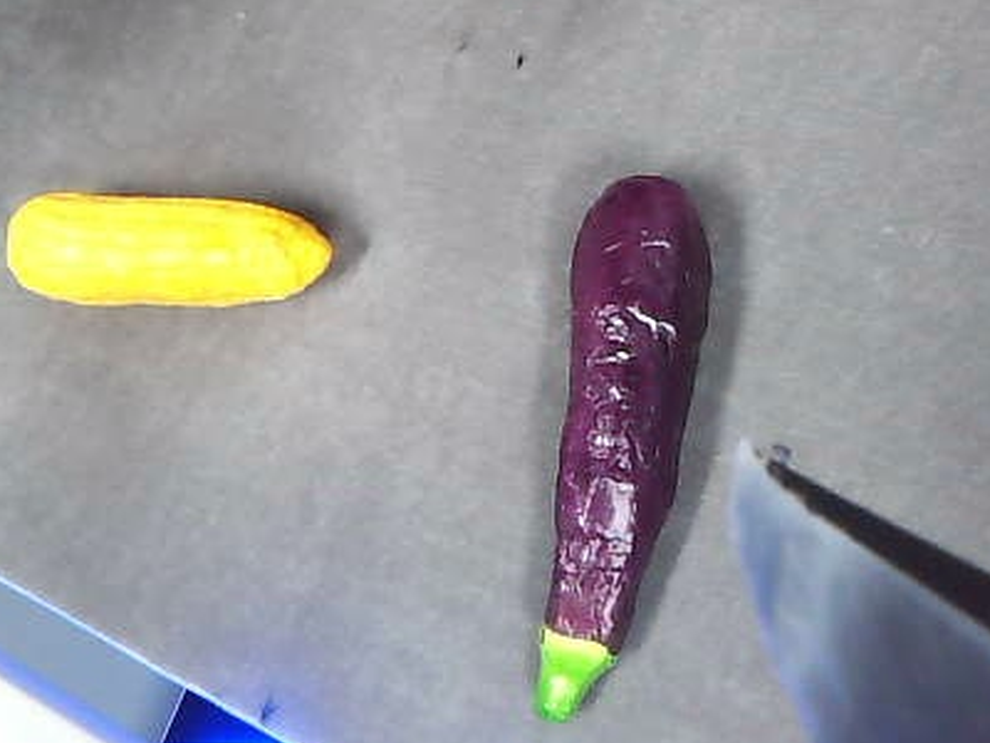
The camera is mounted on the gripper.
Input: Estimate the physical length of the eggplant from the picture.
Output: 6.0in
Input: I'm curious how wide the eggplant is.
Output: 1.4in
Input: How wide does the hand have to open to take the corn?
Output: 1.6in
